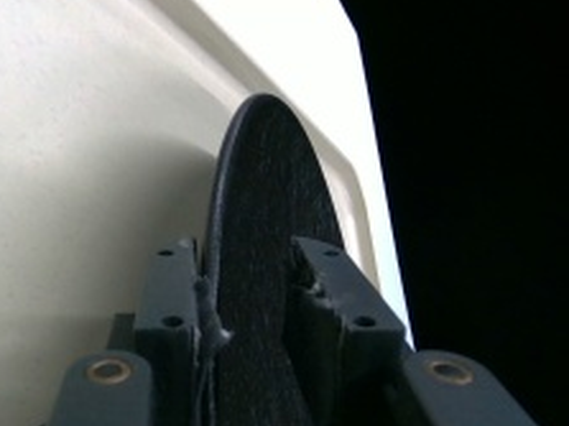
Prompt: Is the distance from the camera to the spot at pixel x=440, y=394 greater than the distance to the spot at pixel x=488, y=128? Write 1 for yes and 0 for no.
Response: 0

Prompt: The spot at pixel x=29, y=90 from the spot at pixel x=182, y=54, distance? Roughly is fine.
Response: 3in

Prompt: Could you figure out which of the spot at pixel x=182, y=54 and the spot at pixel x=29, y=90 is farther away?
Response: the spot at pixel x=182, y=54

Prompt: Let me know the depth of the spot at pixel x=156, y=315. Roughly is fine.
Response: 3in

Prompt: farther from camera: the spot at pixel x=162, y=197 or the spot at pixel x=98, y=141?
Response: the spot at pixel x=162, y=197

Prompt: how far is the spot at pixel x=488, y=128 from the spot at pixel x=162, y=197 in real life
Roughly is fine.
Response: 42in

